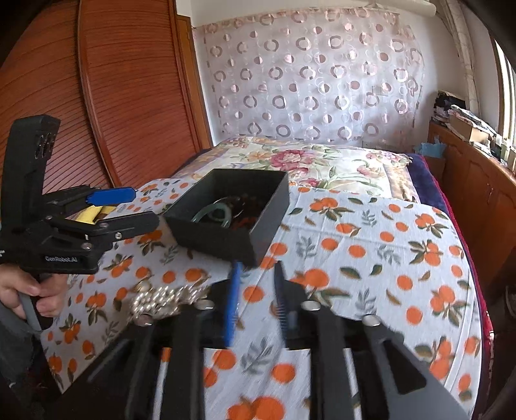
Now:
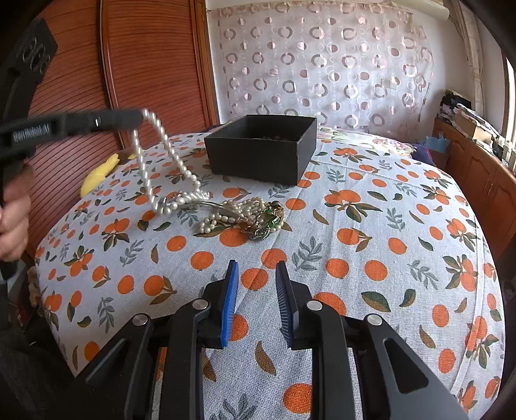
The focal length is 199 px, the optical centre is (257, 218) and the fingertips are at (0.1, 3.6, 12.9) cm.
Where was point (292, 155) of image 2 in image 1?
[246, 244]
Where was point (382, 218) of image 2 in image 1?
[350, 306]
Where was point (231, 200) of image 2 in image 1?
[191, 287]
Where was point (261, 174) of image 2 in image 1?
[221, 255]
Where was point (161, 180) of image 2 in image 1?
[134, 247]
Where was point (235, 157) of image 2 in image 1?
[192, 237]
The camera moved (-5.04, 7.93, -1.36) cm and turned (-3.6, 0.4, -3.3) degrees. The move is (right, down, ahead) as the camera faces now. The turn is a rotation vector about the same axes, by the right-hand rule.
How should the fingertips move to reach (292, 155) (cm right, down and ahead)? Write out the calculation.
In image 1: (246, 244)
Lens distortion: small
Without the rotation = (246, 244) rotated by (3.6, -0.4, 3.3) degrees = (244, 231)
Parallax in y = 231 - 155 = 76 px
Pixels from centre = 231 - 218 = 13 px
Depth = (focal length · move down - pixels from centre · move ahead) / parallax = (199 · 7.93 - 13 · (-1.36)) / 76 = (1578.07 - (-17.68)) / 76 = 1595.75 / 76 = 21.0 cm
Right of the camera ≈ 3.9 cm
Down from the camera ≈ -6.9 cm
Offset = (right, down, depth) - fingertips = (3.9, -6.9, 21.0) - (0.1, 3.6, 12.9) = (3.8, -10.5, 8.1) cm
Between the fingers? no
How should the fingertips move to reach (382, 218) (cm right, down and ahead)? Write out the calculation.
In image 1: (350, 306)
Lens distortion: too large to triangulate
Estimated depth ≈ 18.0 cm
Right of the camera ≈ 13.3 cm
Down from the camera ≈ 0.0 cm
Offset = (right, down, depth) - fingertips = (13.3, 0.0, 18.0) - (0.1, 3.6, 12.9) = (13.2, -3.6, 5.1) cm
Between the fingers? no
